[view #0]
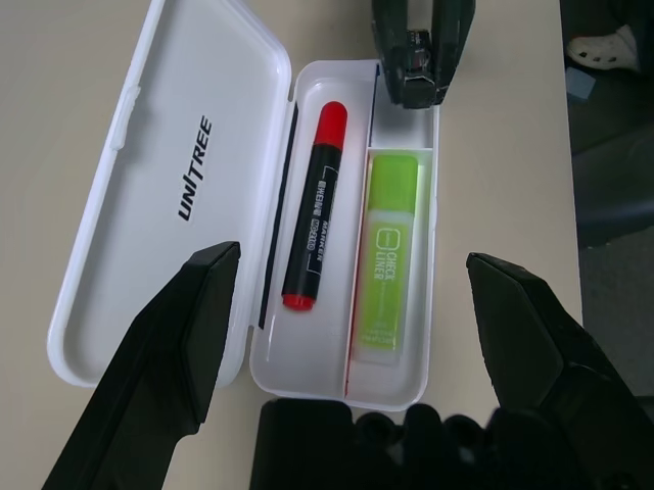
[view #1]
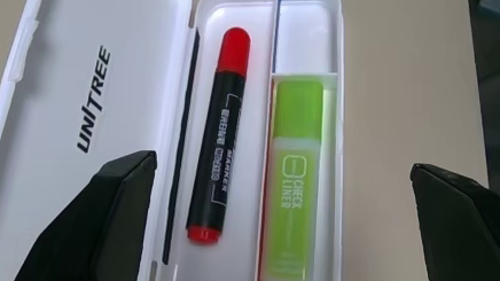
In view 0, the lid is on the left.
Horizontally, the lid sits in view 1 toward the left.
